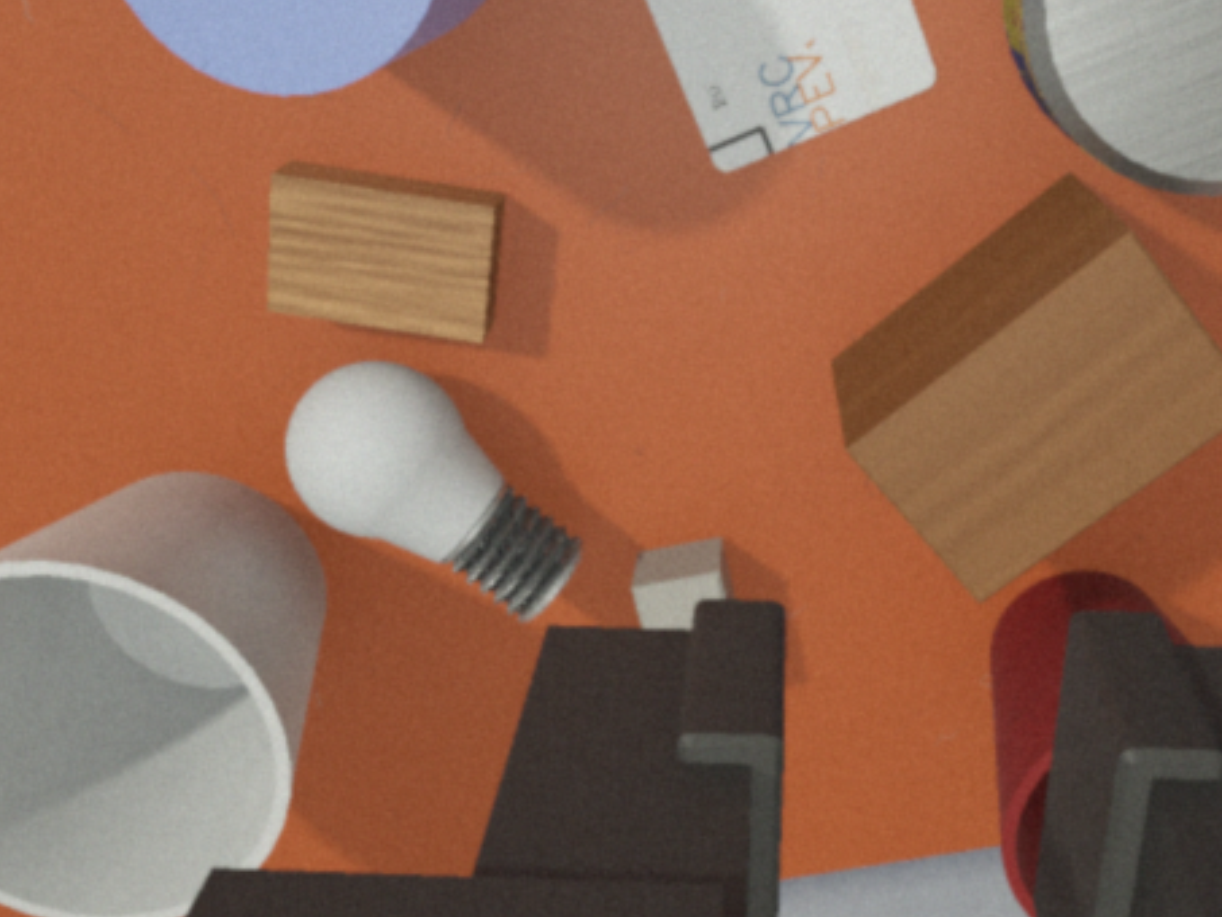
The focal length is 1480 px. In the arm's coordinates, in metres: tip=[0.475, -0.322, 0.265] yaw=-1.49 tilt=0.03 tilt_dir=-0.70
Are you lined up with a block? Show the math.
Block: pixel (1031, 389)
Where the gripper would land: (796, 125)
Offset right in the image ≈ 0.048 m
Offset up in the image ≈ -0.042 m
Image right, in the arm's axes = (cos(yaw), sin(yaw)) = (cos(-1.49), sin(-1.49)) = (0.081, -0.997)
Image up, in the arm's axes = (-sin(yaw), cos(yaw)) = (0.997, 0.081)
Move = offset right × image right + offset up × image up = 0.048 × (0.081, -0.997) + (-0.042) × (0.997, 0.081) = (-0.038, -0.051) m
New position = tip + move = (0.475, -0.322) + (-0.038, -0.051) = (0.437, -0.373) m
Distance to move = √((-0.038)² + (-0.051)²) = 0.064 m
Lined up (within 0.02 m)? 0.064 ≥ 0.02, so no
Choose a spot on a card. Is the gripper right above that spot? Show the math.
Card: pixel (772, 6)
Where the gripper would land: (796, 125)
Offset right in the image ≈ -0.006 m
Offset up in the image ≈ 0.026 m
Image right, in the arm's axes = (cos(yaw), sin(yaw)) = (cos(-1.49), sin(-1.49)) = (0.081, -0.997)
Image up, in the arm's axes = (-sin(yaw), cos(yaw)) = (0.997, 0.081)
Move = offset right × image right + offset up × image up = -0.006 × (0.081, -0.997) + 0.026 × (0.997, 0.081) = (0.025, 0.008) m
New position = tip + move = (0.475, -0.322) + (0.025, 0.008) = (0.500, -0.314) m
Distance to move = √(0.025² + 0.008²) = 0.026 m
Lined up (within 0.02 m)? 0.026 ≥ 0.02, so no
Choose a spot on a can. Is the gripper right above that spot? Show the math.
Can: pixel (1220, 20)
Where the gripper would land: (796, 125)
Offset right in the image ≈ 0.083 m
Offset up in the image ≈ 0.027 m
Image right, in the arm's axes = (cos(yaw), sin(yaw)) = (cos(-1.49), sin(-1.49)) = (0.081, -0.997)
Image up, in the arm's axes = (-sin(yaw), cos(yaw)) = (0.997, 0.081)
Move = offset right × image right + offset up × image up = 0.083 × (0.081, -0.997) + 0.027 × (0.997, 0.081) = (0.034, -0.081) m
New position = tip + move = (0.475, -0.322) + (0.034, -0.081) = (0.509, -0.403) m
Distance to move = √(0.034² + (-0.081)²) = 0.088 m
Lined up (within 0.02 m)? 0.088 ≥ 0.02, so no
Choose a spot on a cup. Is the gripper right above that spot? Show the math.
Cup: pixel (106, 702)
Where the gripper would land: (796, 125)
Offset right in the image ≈ -0.172 m
Offset up in the image ≈ -0.145 m
Image right, in the arm's axes = (cos(yaw), sin(yaw)) = (cos(-1.49), sin(-1.49)) = (0.081, -0.997)
Image up, in the arm's axes = (-sin(yaw), cos(yaw)) = (0.997, 0.081)
Move = offset right × image right + offset up × image up = -0.172 × (0.081, -0.997) + (-0.145) × (0.997, 0.081) = (-0.158, 0.160) m
New position = tip + move = (0.475, -0.322) + (-0.158, 0.160) = (0.317, -0.162) m
Distance to move = √((-0.158)² + 0.160²) = 0.225 m
Lined up (within 0.02 m)? 0.225 ≥ 0.02, so no
